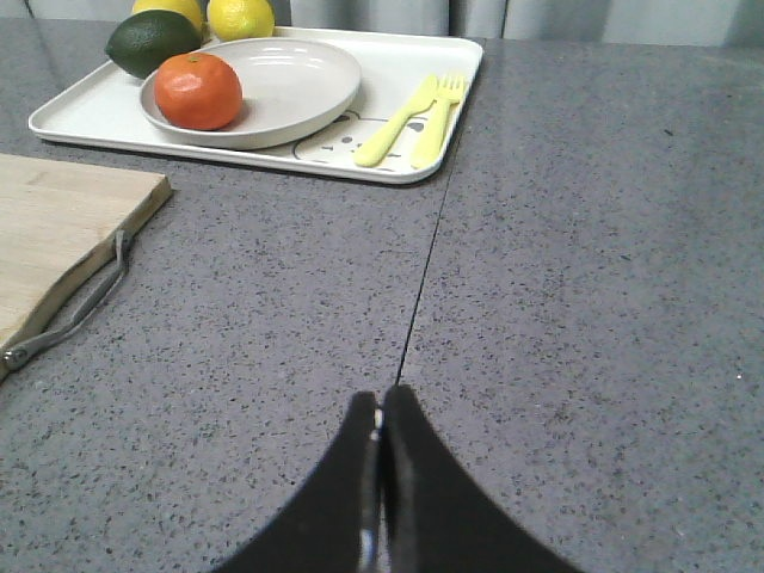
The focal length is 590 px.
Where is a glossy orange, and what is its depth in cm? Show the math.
Position in the image: (197, 91)
Opposite edges: (153, 91), (241, 91)
Apparent span = 241 - 153 = 88 px
Actual span: about 7.0 cm
Distance from the camera = focal length * actual span / apparent span = 590 * 7.0 / 88 = 46.9 cm
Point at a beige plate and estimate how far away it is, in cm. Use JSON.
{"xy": [287, 79], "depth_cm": 59.5}
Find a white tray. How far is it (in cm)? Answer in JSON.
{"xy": [442, 72], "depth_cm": 58.9}
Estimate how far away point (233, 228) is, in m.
0.42
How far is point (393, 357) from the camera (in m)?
0.33
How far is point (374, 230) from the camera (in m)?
0.41
